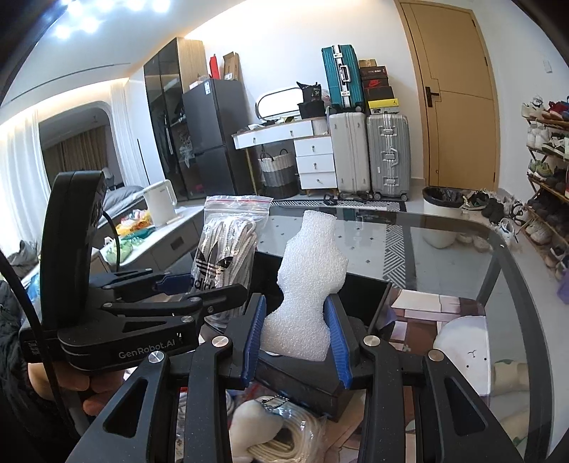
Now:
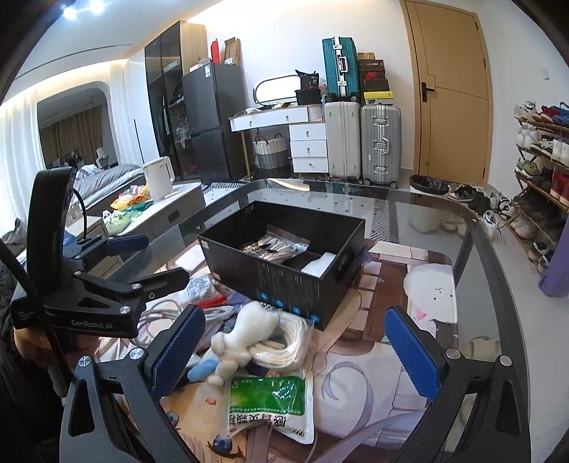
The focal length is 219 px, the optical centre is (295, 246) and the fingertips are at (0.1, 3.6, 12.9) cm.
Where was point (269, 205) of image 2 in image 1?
[275, 259]
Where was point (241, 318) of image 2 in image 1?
[238, 421]
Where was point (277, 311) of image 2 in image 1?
[283, 403]
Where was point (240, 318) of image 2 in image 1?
[236, 421]
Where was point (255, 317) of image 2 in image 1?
[253, 421]
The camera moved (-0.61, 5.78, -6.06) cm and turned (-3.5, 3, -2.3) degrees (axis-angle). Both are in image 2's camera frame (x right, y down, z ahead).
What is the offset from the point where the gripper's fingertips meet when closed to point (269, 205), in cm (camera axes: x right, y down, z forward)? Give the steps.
In image 1: (275, 259)
Lens distortion: small
Without the rotation = (275, 259) rotated by (3.5, -3, 2.3) degrees = (263, 245)
Disparity in y = 245 − 205 = 40 px
Pixels from centre = 245 − 246 = -1 px
Depth = (focal length × move down − pixels from centre × move ahead) / disparity = (219 × 5.78 − (-1) × (-6.06)) / 40 = (1265.82 − 6.06) / 40 = 1259.76 / 40 = 31.5 cm
Right of the camera ≈ -3.7 cm
Down from the camera ≈ -6.1 cm
From the fingertips = (right, down, depth) − fingertips = (-3.7, -6.1, 31.5) − (0.1, 3.6, 12.9) = (-3.8, -9.7, 18.6) cm
If I closed now, would that point be between the fingertips? no
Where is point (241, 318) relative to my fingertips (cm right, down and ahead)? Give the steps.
In image 1: (238, 421)
Lens distortion: too large to triangulate
Depth by eye ≈ 18.5 cm
Right of the camera ≈ -4.8 cm
Down from the camera ≈ 6.5 cm
From the fingertips = (right, down, depth) − fingertips = (-4.8, 6.5, 18.5) − (0.1, 3.6, 12.9) = (-4.9, 2.9, 5.6) cm
If I closed now, would that point be between the fingertips? no
